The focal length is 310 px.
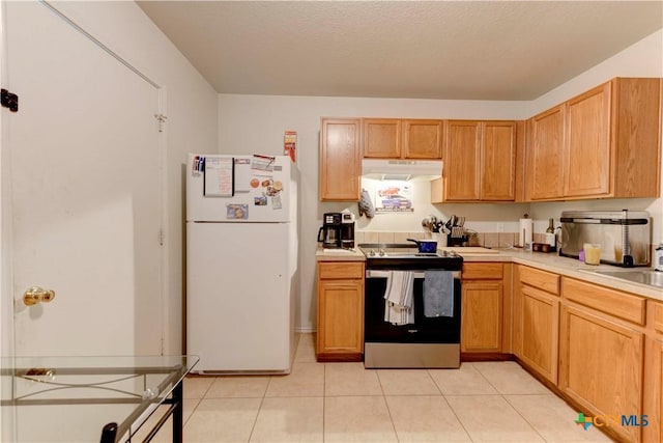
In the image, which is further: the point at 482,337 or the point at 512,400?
the point at 482,337

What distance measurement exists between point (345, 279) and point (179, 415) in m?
1.63

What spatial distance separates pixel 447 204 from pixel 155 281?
2.74m

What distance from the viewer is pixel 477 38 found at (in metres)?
2.09

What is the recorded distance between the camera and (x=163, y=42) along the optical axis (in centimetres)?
208

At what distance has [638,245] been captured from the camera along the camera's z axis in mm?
2047

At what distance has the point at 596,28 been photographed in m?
1.96

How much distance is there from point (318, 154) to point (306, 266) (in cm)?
119

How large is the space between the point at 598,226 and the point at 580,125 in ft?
2.48

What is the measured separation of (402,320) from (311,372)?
84 centimetres

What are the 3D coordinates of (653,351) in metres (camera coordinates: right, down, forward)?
(1.56, 0.63, 1.49)

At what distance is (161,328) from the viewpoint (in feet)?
6.77

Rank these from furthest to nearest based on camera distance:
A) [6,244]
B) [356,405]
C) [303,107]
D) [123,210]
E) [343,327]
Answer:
[303,107], [343,327], [356,405], [123,210], [6,244]

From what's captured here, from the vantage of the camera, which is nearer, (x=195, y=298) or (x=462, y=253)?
(x=195, y=298)

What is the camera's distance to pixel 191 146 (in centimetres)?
251

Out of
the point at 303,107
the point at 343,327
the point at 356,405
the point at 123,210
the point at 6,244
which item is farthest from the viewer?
the point at 303,107

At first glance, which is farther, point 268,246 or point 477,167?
point 477,167

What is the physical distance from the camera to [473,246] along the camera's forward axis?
3.21m

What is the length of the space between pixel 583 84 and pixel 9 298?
3.84m

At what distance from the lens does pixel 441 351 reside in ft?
8.28

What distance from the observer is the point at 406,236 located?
323 cm

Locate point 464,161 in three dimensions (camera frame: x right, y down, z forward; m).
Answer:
(1.27, -0.57, 2.94)

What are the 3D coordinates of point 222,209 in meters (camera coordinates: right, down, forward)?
(-0.81, -0.09, 2.29)
